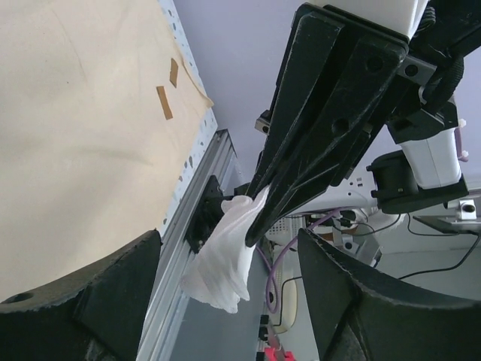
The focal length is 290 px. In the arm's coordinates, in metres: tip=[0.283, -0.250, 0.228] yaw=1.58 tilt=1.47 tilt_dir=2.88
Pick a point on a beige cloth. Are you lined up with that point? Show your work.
Beige cloth: pixel (92, 154)
Where the gripper would land if lowered vertically: (229, 231)
Gap right in the image: about 0.091 m (measured in the arm's xy plane; from this camera angle, the point appears left of the landing spot)
Gap up in the image: about 0.140 m
Image right, in the arm's axes = (cos(yaw), sin(yaw)) = (cos(1.58), sin(1.58)) = (-0.009, 1.000)
Image up, in the arm's axes = (-sin(yaw), cos(yaw)) = (-1.000, -0.009)
Move = gap right * image right + gap up * image up = 0.091 * (-0.009, 1.000) + 0.140 * (-1.000, -0.009) = (-0.141, 0.090) m
New position = tip + move = (0.283, -0.250) + (-0.141, 0.090) = (0.142, -0.160) m
Distance to move = sqrt((-0.141)^2 + 0.090^2) = 0.167 m
Lined up (within 0.02 m)? 0.167 >= 0.02, so no
